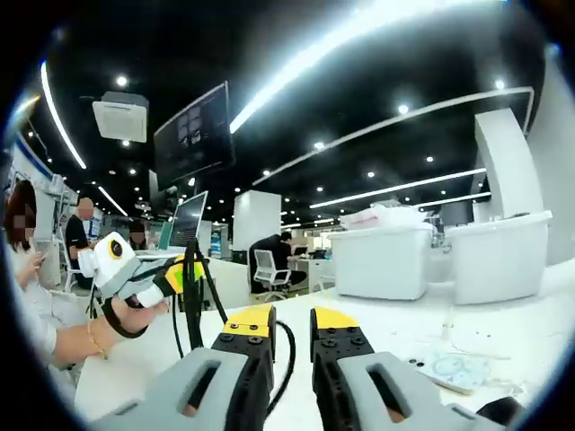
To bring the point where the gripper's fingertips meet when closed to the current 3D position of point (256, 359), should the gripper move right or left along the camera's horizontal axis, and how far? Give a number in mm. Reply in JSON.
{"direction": "left", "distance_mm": 26}

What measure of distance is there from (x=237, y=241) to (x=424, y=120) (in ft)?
17.357

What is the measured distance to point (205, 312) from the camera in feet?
1.636

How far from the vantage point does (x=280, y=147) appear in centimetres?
363.0

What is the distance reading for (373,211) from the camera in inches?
26.35

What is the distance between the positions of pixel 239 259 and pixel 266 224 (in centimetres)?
124.8

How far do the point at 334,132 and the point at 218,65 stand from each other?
2.250m

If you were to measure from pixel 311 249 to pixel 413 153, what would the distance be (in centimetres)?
320.3

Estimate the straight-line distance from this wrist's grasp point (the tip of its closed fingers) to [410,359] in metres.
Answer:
0.262

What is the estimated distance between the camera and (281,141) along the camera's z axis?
343.1 centimetres

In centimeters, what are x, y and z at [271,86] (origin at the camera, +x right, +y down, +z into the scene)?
(-28.1, -140.0, 170.4)

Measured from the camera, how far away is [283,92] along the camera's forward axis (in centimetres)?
223.0

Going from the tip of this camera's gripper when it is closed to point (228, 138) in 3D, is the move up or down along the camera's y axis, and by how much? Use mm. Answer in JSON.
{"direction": "up", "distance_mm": 341}

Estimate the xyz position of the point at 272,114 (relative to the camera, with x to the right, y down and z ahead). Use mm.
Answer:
(-397, -1610, 2702)

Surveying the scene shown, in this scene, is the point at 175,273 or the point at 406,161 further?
the point at 406,161

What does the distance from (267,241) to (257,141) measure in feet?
6.323

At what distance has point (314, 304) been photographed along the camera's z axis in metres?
0.659

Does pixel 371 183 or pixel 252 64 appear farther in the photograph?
pixel 371 183

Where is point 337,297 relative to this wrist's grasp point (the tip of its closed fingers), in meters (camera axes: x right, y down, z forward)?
(0.156, 0.291, 0.611)

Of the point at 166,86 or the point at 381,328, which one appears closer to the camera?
the point at 381,328

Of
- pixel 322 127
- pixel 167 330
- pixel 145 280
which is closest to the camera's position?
pixel 145 280

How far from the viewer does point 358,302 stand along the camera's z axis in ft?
2.103

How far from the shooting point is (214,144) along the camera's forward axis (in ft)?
2.158

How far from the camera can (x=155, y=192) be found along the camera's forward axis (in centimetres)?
125.5

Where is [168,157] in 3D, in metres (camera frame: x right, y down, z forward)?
(-0.666, -0.299, 0.781)

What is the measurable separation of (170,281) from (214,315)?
423 mm

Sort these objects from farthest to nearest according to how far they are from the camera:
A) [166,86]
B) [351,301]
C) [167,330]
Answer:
[166,86]
[351,301]
[167,330]
